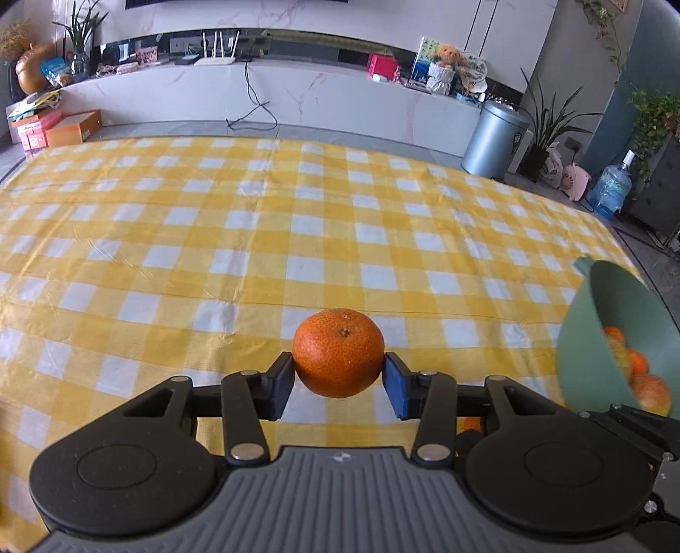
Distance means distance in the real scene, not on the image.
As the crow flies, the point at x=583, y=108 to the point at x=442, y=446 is 2.59 m.
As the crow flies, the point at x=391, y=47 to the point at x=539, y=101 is 1.02 m.
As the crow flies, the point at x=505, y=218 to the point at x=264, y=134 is 1.28 m.
